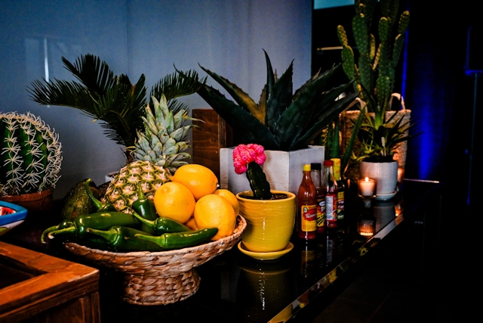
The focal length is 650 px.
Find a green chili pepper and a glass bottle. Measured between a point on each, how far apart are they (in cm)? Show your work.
Green chili pepper: at (96, 224), depth ≈ 103.0 cm
Glass bottle: at (306, 206), depth ≈ 131.7 cm
Gap across the image ≈ 36.5 cm
Depth gap = 131.7 - 103.0 = 28.7 cm
Straight-line distance = √(gap across the image² + depth gap²) = √(36.5² + 28.7²) = 46.4 cm
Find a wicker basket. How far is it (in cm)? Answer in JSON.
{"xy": [159, 268], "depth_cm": 100.1}
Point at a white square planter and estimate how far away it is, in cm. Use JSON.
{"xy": [272, 169], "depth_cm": 141.7}
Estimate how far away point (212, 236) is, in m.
1.049
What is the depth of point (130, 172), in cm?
126.2
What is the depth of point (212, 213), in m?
1.093
